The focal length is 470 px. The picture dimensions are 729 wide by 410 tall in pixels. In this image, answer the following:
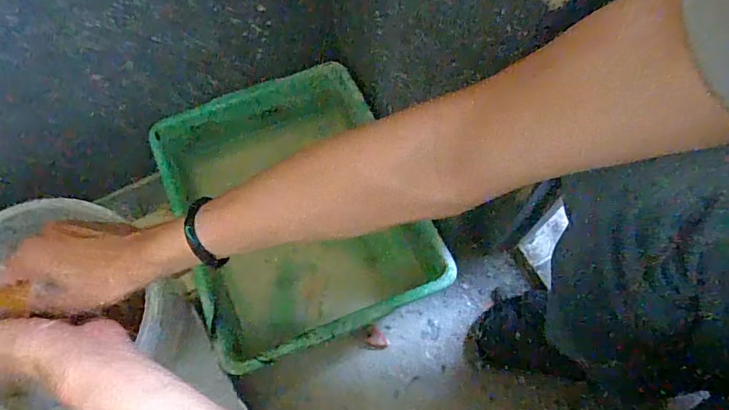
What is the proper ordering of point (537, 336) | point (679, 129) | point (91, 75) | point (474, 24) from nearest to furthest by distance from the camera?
point (679, 129) → point (474, 24) → point (91, 75) → point (537, 336)

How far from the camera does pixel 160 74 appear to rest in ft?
2.094

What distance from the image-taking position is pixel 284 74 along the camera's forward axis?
721 millimetres

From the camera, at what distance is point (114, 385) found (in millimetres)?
319

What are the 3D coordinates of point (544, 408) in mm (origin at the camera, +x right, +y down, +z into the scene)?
(241, 273, 633)

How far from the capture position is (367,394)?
2.197 feet

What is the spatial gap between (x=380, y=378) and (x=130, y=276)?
0.405m

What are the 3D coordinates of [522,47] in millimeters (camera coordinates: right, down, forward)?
(113, -113, 338)

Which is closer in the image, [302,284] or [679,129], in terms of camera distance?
[679,129]

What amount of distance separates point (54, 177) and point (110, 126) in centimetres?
10.4

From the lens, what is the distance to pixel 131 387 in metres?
0.320

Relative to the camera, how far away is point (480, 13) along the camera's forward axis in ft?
1.214

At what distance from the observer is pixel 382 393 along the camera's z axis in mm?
671

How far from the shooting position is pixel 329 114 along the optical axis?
0.783 metres

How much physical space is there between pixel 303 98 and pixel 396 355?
422 mm

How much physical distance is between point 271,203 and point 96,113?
43.1 centimetres

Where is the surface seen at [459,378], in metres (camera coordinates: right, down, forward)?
(0.135, 0.247, 0.671)

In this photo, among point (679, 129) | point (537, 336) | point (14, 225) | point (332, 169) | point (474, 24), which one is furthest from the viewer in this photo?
point (537, 336)

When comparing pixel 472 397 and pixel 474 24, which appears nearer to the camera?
pixel 474 24

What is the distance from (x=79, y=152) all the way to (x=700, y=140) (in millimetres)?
704

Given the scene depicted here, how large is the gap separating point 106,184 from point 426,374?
1.803ft

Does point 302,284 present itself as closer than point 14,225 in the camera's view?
No

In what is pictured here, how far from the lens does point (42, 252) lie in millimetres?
383
